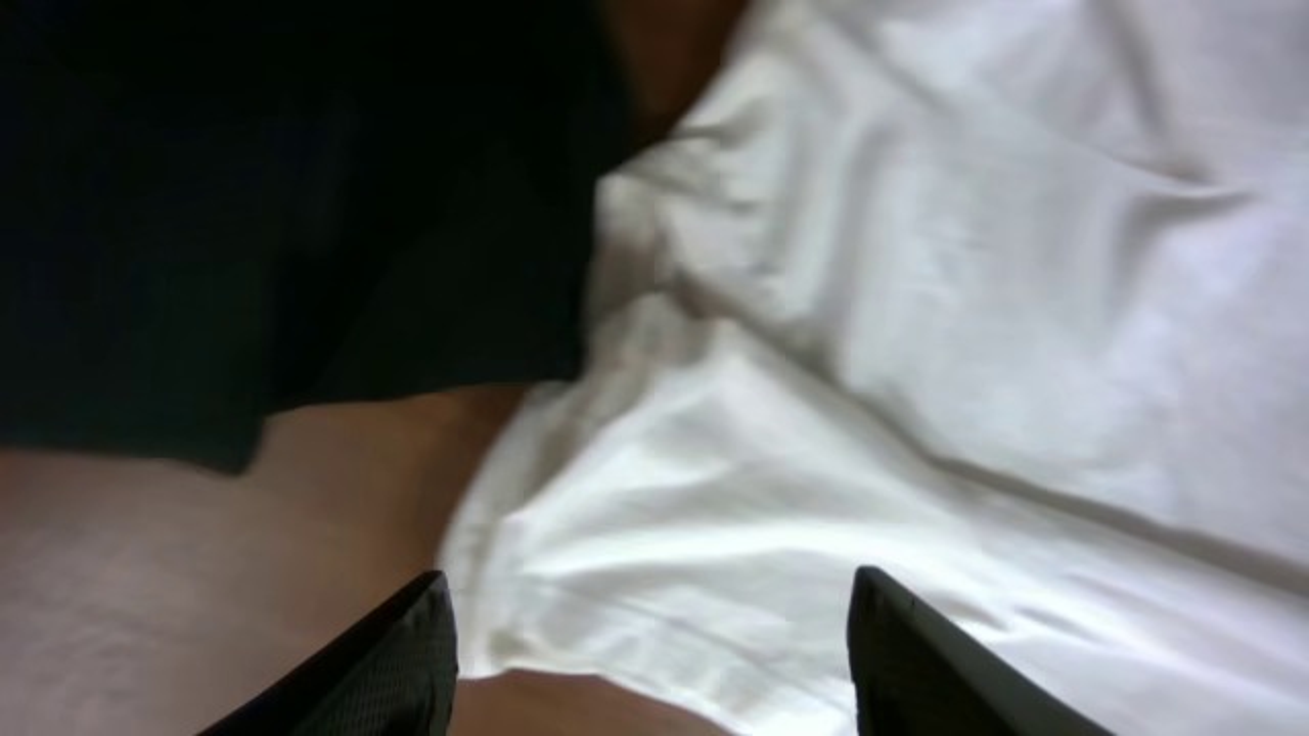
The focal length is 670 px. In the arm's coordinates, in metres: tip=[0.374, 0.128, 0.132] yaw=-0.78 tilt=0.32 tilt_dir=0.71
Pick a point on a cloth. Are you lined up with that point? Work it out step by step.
Cloth: pixel (301, 170)
Where the gripper would land: (644, 408)
Gap right in the picture ≈ -0.114 m
Gap up in the picture ≈ 0.081 m
Picture right, in the arm's axes = (cos(yaw), sin(yaw)) = (cos(-0.78), sin(-0.78)) = (0.711, -0.703)
Picture up, in the arm's axes = (-sin(yaw), cos(yaw)) = (0.703, 0.711)
Move = gap right × picture right + gap up × picture up = -0.114 × (0.711, -0.703) + 0.081 × (0.703, 0.711) = (-0.024, 0.138) m
New position = tip + move = (0.374, 0.128) + (-0.024, 0.138) = (0.350, 0.266) m
Length of the move = √((-0.024)² + 0.138²) = 0.140 m
Lined up (within 0.02 m)? 0.140 ≥ 0.02, so no
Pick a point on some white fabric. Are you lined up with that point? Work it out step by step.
White fabric: pixel (948, 377)
Where the gripper would land: (644, 408)
Gap right in the picture ≈ 0.110 m
Gap up in the picture ≈ 0.012 m
Picture right, in the arm's axes = (cos(yaw), sin(yaw)) = (cos(-0.78), sin(-0.78)) = (0.711, -0.703)
Picture up, in the arm's axes = (-sin(yaw), cos(yaw)) = (0.703, 0.711)
Move = gap right × picture right + gap up × picture up = 0.110 × (0.711, -0.703) + 0.012 × (0.703, 0.711) = (0.087, -0.069) m
New position = tip + move = (0.374, 0.128) + (0.087, -0.069) = (0.461, 0.059) m
Length of the move = √(0.087² + (-0.069)²) = 0.111 m
Lined up (within 0.02 m)? 0.111 ≥ 0.02, so no
